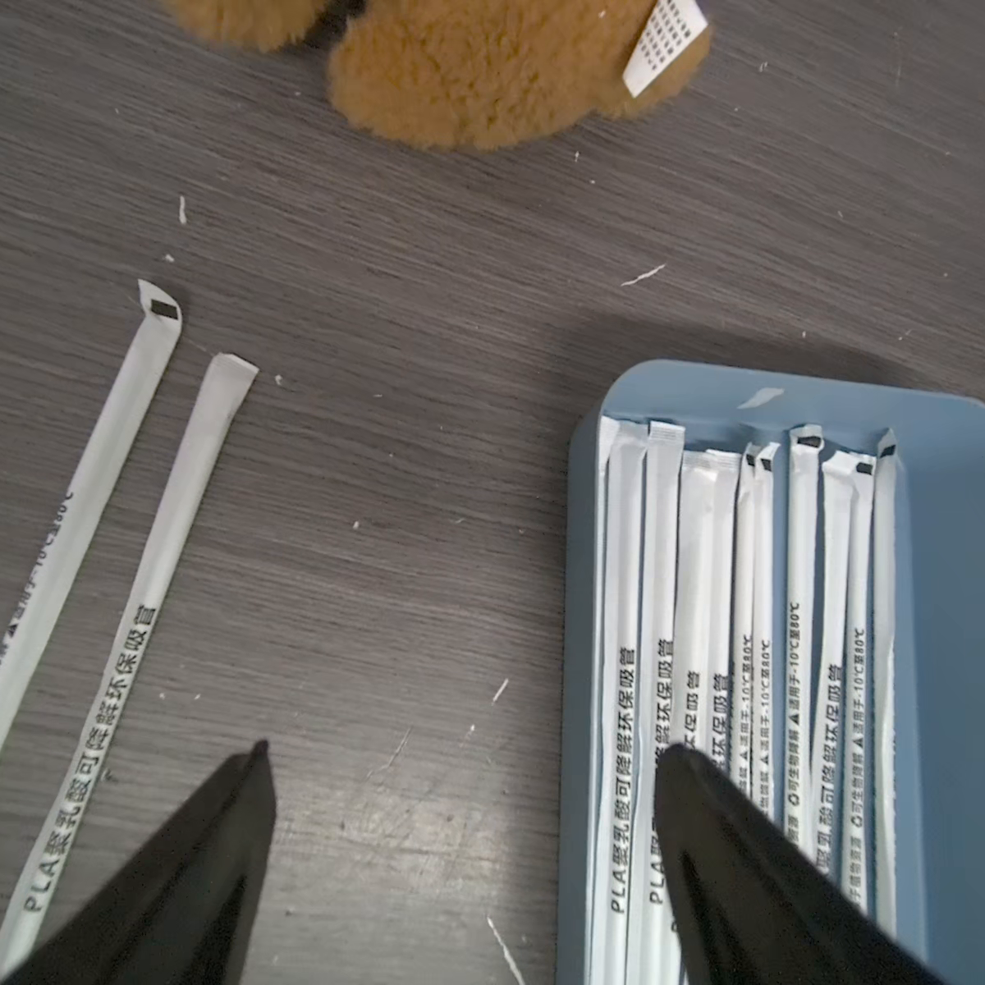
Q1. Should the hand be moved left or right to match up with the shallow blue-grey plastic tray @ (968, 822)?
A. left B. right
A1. B

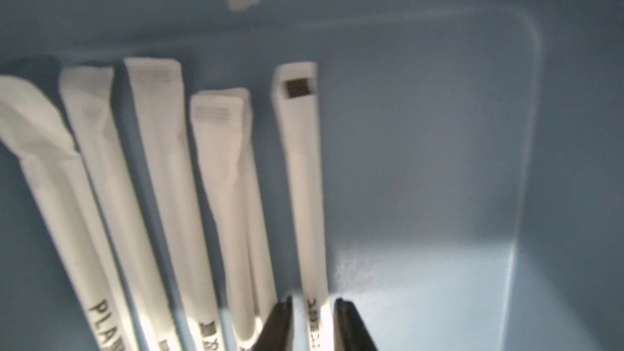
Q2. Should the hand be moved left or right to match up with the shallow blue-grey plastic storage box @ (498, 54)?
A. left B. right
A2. B

